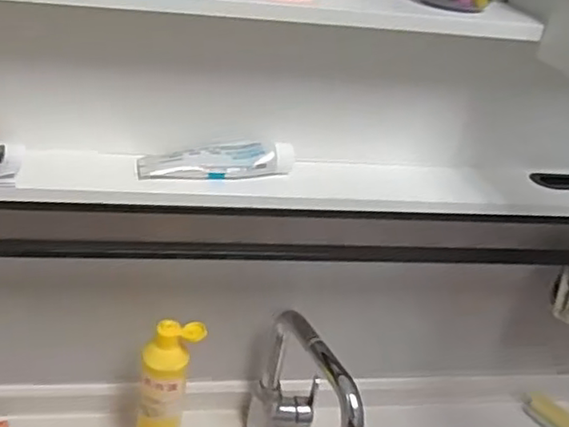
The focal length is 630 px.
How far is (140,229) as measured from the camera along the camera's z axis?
82.1cm

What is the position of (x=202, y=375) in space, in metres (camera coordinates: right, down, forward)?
(-0.119, 0.230, 0.914)

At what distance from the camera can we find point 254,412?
0.91 meters

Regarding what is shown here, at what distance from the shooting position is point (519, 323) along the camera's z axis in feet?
3.35

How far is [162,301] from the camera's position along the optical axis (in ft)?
2.96

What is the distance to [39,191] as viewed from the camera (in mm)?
592

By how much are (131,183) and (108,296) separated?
30.3cm

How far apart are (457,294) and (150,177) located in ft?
1.79

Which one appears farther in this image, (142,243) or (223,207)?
(142,243)

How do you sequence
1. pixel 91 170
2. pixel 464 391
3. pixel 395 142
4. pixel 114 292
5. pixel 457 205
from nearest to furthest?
pixel 91 170 → pixel 457 205 → pixel 395 142 → pixel 114 292 → pixel 464 391

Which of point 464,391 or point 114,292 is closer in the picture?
point 114,292

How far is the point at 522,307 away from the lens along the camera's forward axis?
1019mm

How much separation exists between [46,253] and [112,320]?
16.2cm

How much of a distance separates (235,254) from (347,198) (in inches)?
9.28

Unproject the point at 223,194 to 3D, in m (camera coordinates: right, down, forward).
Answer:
(-0.065, -0.020, 0.660)

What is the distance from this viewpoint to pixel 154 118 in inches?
30.82

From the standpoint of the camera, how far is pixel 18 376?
0.86 metres

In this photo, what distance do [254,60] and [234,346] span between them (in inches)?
16.20

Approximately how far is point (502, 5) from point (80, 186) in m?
0.49

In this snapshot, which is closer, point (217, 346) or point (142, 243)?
point (142, 243)

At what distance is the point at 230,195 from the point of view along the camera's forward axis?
66.1 centimetres

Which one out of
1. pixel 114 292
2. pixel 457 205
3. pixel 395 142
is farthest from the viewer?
pixel 114 292

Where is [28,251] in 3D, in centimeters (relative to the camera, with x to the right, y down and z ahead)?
(-31.8, 4.8, 75.7)
